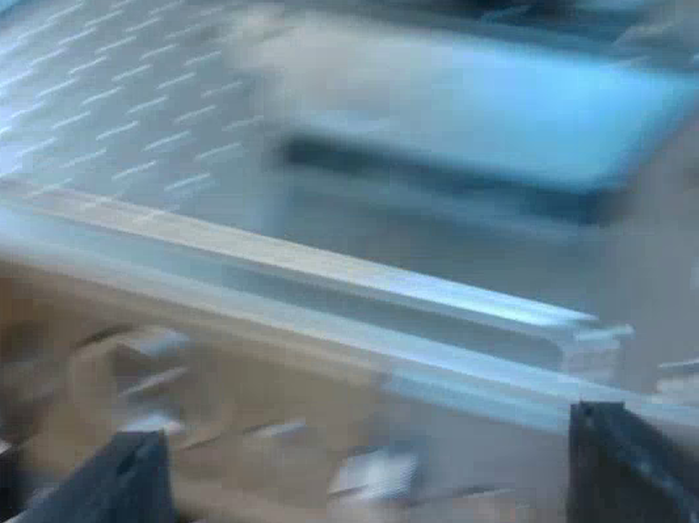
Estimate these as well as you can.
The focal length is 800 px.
- Please determine how far apart the point at 489,362 and the point at 39,282 are. Give it in centimetres.
- ~12.7 centimetres.
- What's the depth to the point at 370,462 (centimetres)?
- ~22.5 centimetres.
- Say which is nearer to the lens: the point at 39,282 or the point at 489,362.
- The point at 489,362.
- In this image, which is closer: the point at 79,437 or the point at 184,332?
- The point at 184,332.
- Tell me the distance from the viewpoint to the point at 346,330. Give it in centimetres.
- ~20.1 centimetres.
